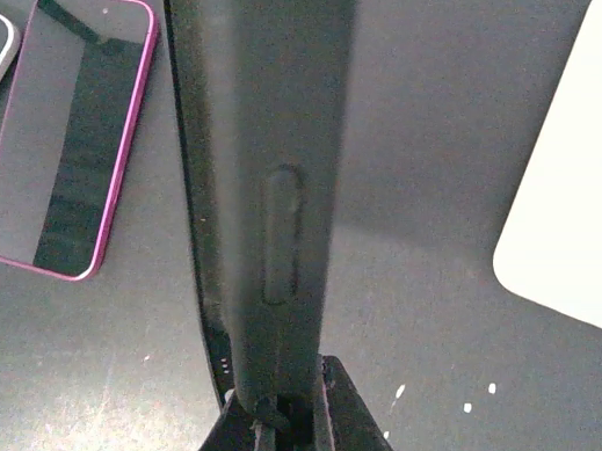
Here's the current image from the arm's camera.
What's the distance to pixel [423, 341] from the camera position? A rough figure will do.
21 cm

Pixel [528, 441] or pixel [302, 331], which one's closer?
Pixel [302, 331]

Compute the depth of pixel [564, 65] in camera coordinates. A rough figure will do.
21 cm

Determine whether pixel [575, 277] is positioned at a distance of less than 50 cm from the camera. Reply YES or NO.
YES

What is the depth value of pixel [594, 238]? A rough figure will do.
20 cm

